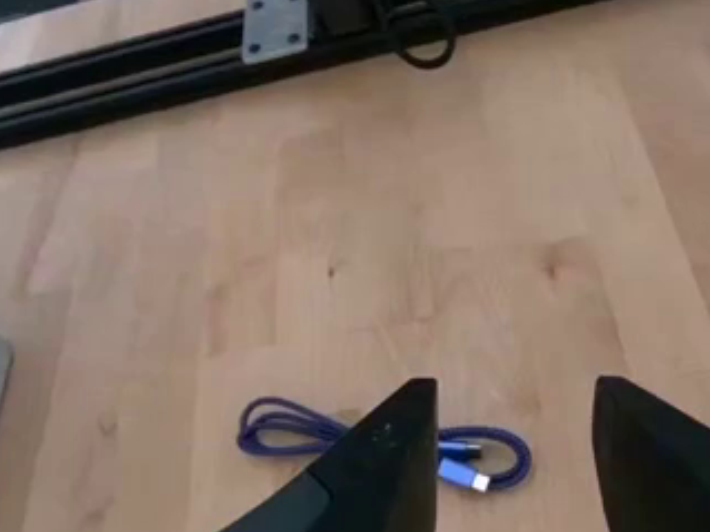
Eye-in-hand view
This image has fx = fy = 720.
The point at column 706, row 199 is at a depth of 391 millimetres.
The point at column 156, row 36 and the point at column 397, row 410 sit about 582 millimetres from each other.
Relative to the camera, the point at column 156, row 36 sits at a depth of 614 millimetres.
